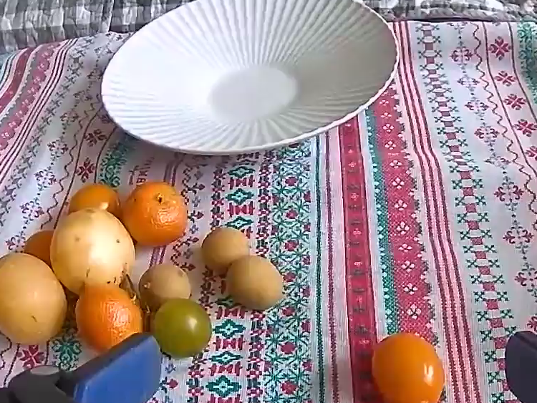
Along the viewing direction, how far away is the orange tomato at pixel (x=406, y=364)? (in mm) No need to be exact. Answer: Estimated at 222 millimeters.
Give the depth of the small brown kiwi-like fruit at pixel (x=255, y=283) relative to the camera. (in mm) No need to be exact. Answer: I'd say 262 millimeters.
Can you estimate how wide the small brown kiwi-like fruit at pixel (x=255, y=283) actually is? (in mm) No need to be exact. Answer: Best guess: 30 millimeters.
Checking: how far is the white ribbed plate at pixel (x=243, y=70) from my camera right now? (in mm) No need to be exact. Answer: I'd estimate 402 millimeters.
